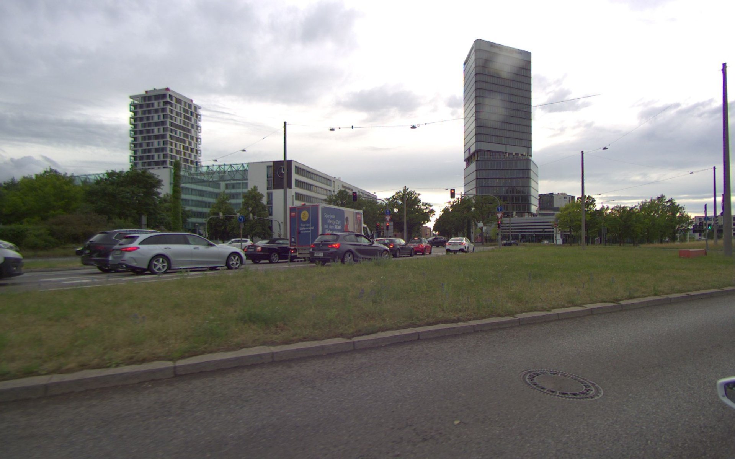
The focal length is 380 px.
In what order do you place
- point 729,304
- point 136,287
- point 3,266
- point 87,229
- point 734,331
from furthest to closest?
point 87,229 → point 3,266 → point 729,304 → point 136,287 → point 734,331

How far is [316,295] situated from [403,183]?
237 feet

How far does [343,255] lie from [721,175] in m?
25.2

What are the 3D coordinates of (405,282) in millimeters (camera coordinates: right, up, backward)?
(763, -1044, -8070)

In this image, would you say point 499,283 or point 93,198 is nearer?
point 499,283

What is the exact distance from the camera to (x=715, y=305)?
25.2 ft

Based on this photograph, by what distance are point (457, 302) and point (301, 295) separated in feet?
9.12

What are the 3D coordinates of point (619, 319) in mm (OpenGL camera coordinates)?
(4159, -1399, -6294)

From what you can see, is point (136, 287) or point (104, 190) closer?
point (136, 287)

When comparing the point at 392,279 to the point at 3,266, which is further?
the point at 3,266

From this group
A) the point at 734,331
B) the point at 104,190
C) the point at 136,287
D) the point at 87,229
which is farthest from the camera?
the point at 104,190

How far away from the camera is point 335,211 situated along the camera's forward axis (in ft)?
67.4

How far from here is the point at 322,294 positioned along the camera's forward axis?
6.27 metres

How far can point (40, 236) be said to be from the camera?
3845 centimetres

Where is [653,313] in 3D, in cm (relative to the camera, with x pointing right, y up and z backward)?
(523, -143, -697)

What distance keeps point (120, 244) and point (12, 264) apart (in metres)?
2.74

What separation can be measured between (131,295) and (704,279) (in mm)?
13935

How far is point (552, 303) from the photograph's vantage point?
7033 millimetres

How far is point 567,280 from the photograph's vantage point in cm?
953

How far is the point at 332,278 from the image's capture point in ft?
28.3

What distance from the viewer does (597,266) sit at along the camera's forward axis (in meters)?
12.8

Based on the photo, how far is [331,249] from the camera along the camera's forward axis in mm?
14935

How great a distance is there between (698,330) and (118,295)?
9.25 metres
